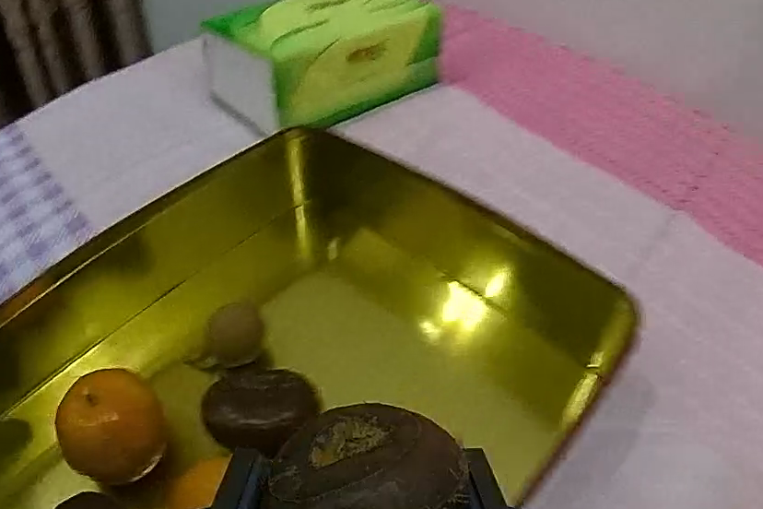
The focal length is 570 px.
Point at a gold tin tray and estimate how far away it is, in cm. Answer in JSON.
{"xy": [591, 311], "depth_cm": 19.4}
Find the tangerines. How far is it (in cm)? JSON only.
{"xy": [109, 423], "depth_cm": 17.2}
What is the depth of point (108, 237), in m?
0.207
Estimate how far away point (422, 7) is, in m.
0.325
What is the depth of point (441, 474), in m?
0.100
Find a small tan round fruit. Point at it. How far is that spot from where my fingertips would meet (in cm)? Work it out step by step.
Where the fingertips would meet: at (359, 476), depth ≈ 12.9 cm
Small tan round fruit: at (236, 331), depth ≈ 21.0 cm
Forward = object depth − fingertip depth = 21.0 − 12.9 = 8.1 cm
Right of the fingertips ≈ -4.6 cm
Down from the fingertips ≈ -3.2 cm
Total distance = √(forward² + right² + down²) = √(8.1² + (-4.6)² + (-3.2)²) = 9.8 cm
